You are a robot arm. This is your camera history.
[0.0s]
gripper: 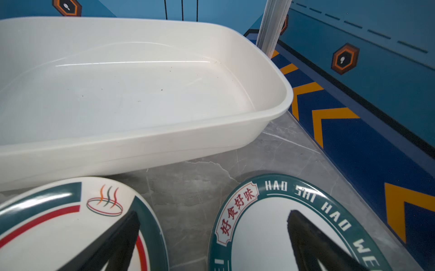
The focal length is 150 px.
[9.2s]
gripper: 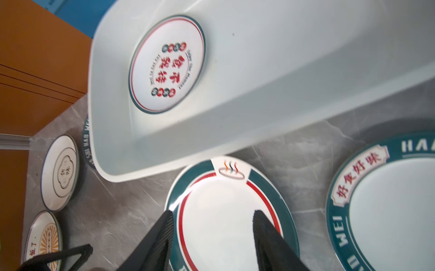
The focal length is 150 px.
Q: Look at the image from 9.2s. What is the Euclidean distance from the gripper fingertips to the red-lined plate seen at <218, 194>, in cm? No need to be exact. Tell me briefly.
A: Something like 15 cm.
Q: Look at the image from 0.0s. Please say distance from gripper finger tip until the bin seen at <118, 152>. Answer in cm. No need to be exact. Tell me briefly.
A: Something like 11 cm.
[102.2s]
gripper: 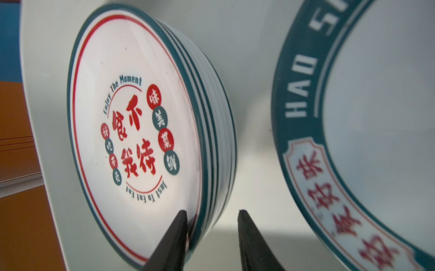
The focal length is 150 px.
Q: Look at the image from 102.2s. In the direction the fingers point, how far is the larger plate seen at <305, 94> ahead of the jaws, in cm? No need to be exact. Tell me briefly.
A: Something like 2 cm.
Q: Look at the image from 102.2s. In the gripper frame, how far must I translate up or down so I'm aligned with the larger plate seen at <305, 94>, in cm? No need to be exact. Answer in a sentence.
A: Move 7 cm up.
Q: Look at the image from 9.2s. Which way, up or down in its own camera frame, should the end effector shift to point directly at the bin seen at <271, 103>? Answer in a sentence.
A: Move the hand up.
